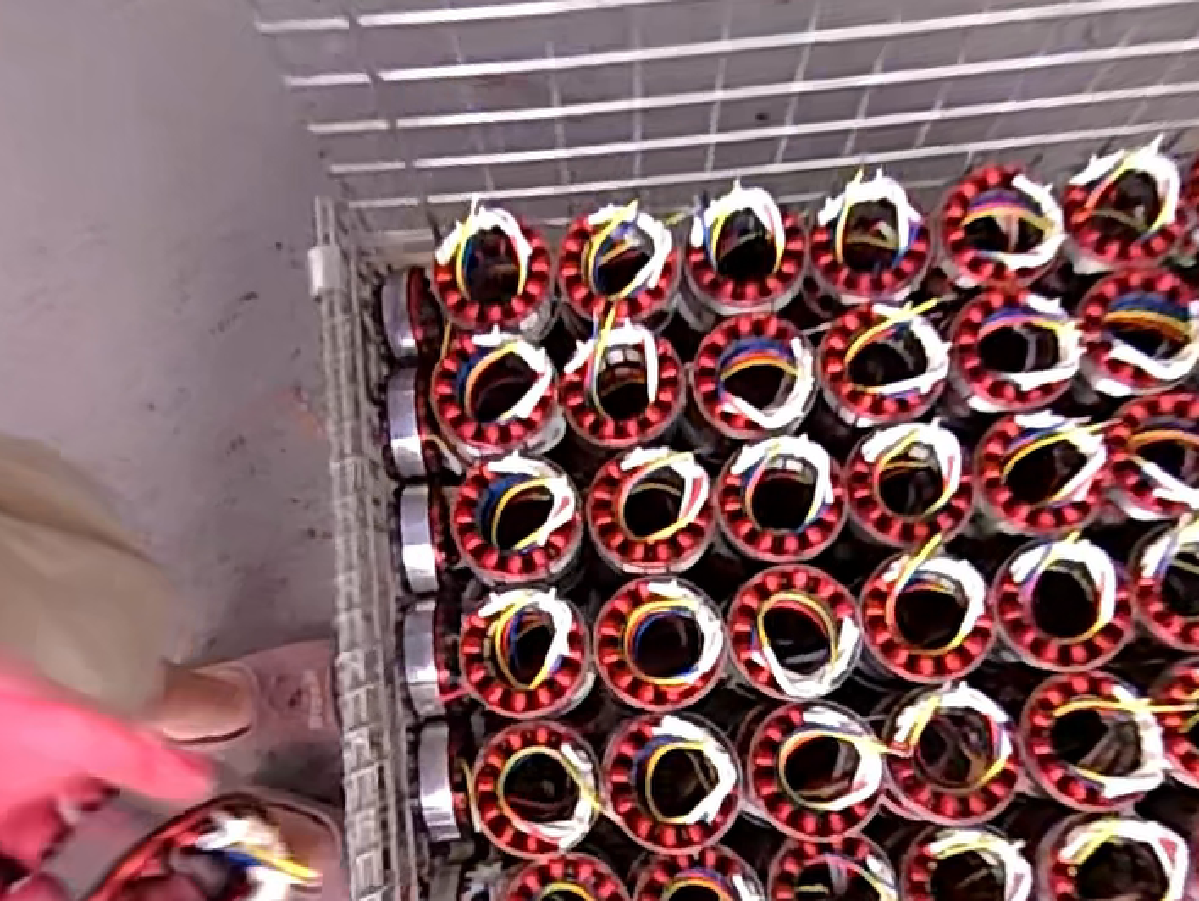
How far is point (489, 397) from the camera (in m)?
0.73
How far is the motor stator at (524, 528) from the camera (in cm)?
73.8
